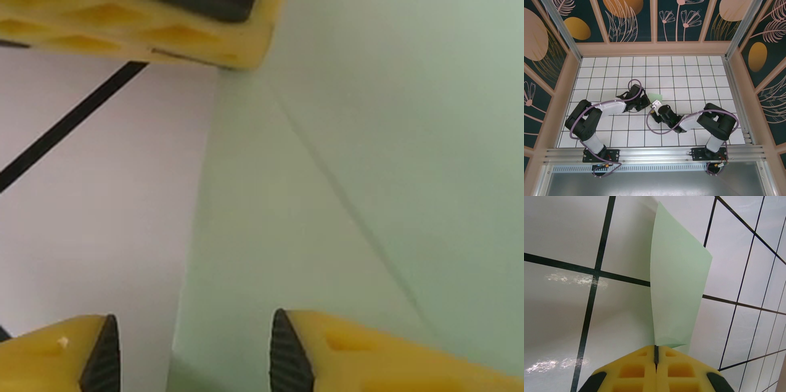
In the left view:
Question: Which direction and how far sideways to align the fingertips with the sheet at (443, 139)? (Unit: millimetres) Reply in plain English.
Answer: Compared with the fingertips, the sheet at (443, 139) sits off to the side by 58 mm to the right.

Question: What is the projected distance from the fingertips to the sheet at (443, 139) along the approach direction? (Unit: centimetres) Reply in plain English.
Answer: Along where the gripper points, the separation between its tips and the sheet at (443, 139) is 6.1 cm.

